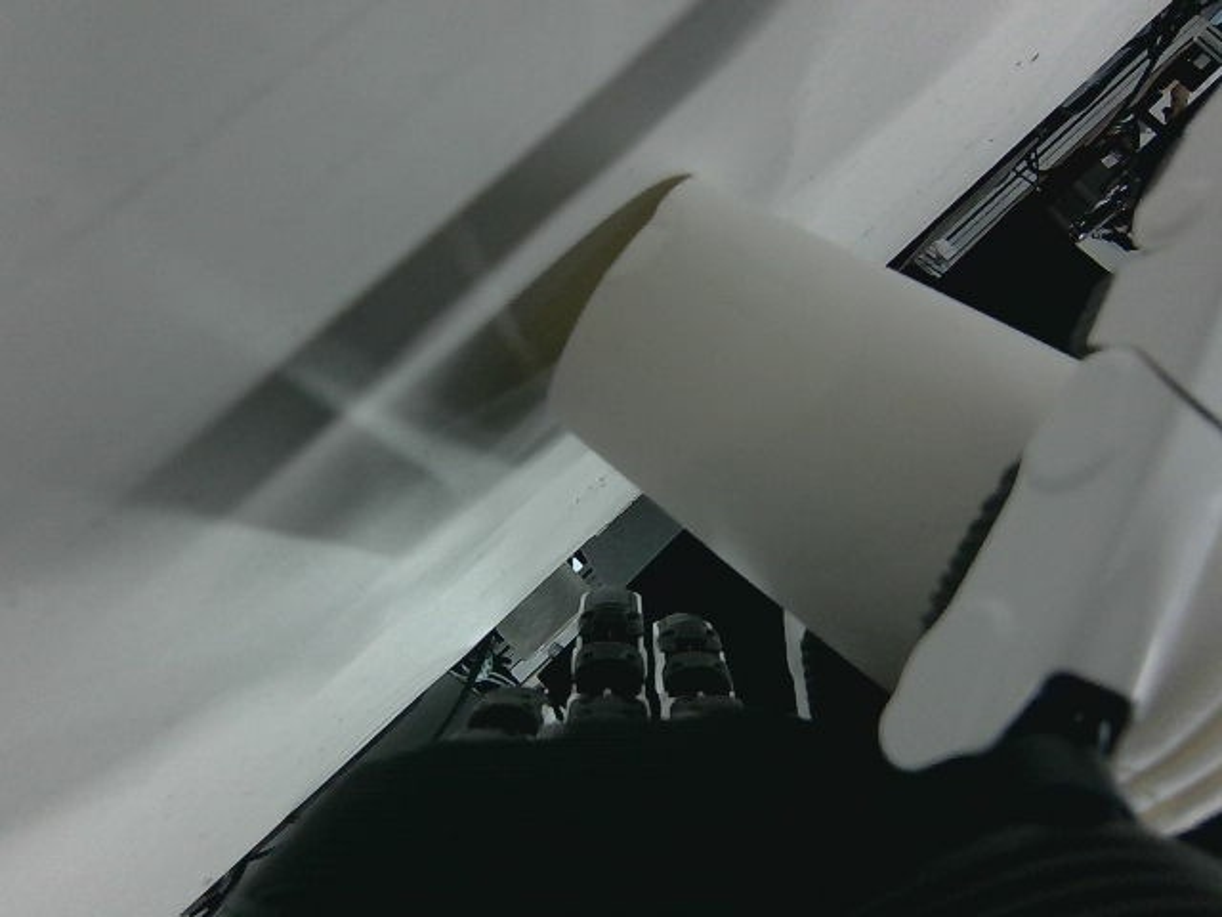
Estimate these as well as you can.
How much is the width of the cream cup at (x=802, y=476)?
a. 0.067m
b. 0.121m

a. 0.067m

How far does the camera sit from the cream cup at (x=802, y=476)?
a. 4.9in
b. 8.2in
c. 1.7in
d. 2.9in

a. 4.9in

